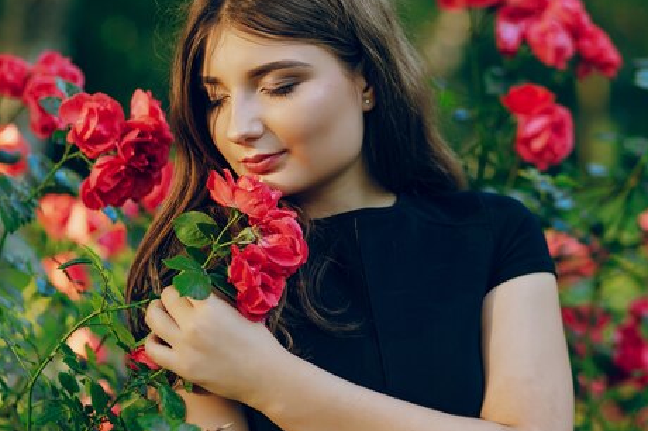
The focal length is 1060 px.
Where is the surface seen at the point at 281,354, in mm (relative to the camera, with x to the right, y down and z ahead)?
(-63, 203, 1540)

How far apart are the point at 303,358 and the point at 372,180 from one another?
0.43 metres

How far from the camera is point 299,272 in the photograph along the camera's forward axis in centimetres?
180

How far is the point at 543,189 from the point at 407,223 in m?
0.60

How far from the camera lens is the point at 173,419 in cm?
132

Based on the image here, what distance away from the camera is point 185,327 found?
4.96 feet

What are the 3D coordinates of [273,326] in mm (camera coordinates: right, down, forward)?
(-81, 179, 1710)

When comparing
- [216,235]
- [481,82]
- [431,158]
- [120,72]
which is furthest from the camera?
[120,72]

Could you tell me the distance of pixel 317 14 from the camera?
70.6 inches

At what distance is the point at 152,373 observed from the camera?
149cm

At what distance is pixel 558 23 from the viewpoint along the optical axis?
8.54ft

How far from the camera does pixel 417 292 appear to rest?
1.81 m

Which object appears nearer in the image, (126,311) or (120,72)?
(126,311)

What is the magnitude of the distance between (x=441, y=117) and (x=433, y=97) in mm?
236

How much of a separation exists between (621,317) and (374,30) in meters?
1.60

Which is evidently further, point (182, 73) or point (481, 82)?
point (481, 82)

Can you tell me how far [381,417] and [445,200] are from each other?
57 centimetres

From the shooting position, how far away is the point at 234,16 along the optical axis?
177cm

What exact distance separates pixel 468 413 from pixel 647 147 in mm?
1178

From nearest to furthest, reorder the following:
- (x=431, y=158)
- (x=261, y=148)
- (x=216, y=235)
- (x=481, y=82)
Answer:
1. (x=216, y=235)
2. (x=261, y=148)
3. (x=431, y=158)
4. (x=481, y=82)

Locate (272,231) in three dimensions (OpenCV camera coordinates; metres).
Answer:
(-0.07, 0.02, 1.41)

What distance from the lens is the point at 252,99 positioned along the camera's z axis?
5.70 ft
